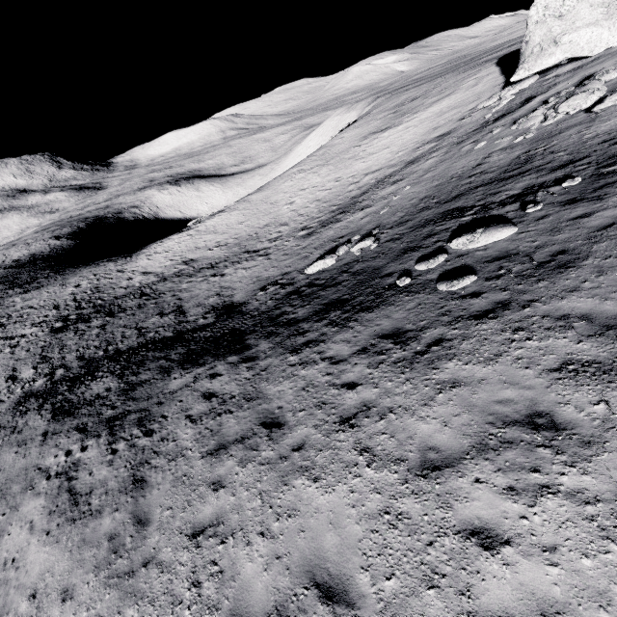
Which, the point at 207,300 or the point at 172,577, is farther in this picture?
the point at 207,300

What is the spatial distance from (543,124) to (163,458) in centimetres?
2341

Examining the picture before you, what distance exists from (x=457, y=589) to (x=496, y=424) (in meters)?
2.52

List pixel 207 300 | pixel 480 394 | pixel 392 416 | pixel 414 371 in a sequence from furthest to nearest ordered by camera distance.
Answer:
1. pixel 207 300
2. pixel 414 371
3. pixel 392 416
4. pixel 480 394

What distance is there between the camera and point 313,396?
27.9ft

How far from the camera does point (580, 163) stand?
11586 mm

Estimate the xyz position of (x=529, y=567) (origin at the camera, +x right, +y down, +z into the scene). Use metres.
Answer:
(2.80, 3.28, 3.91)

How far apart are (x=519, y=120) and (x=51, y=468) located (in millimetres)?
29860

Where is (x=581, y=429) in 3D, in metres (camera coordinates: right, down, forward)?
(4.18, 1.85, 4.72)

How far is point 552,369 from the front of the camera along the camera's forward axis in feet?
18.5

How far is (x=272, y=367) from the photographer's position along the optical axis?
1091 centimetres

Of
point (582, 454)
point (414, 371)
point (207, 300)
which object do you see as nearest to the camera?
point (582, 454)

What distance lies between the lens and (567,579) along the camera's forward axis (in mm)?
3676

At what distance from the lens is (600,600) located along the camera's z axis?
136 inches

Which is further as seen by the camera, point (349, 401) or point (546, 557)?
point (349, 401)

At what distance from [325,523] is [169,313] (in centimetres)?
2256

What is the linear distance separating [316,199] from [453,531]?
34.2 m

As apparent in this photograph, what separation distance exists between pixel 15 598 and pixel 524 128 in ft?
93.4

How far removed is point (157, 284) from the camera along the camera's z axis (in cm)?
3350

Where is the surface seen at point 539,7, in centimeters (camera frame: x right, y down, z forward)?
(1692, -2208, 2261)

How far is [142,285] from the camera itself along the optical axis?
114 feet

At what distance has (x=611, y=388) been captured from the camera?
494cm

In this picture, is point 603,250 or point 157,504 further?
point 157,504
